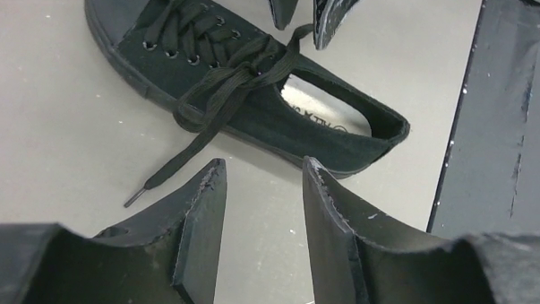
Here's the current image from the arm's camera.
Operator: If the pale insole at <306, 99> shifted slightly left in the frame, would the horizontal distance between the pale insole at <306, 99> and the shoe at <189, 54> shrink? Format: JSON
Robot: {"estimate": "yes"}
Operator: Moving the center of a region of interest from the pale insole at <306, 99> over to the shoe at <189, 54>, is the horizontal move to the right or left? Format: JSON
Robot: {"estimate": "left"}
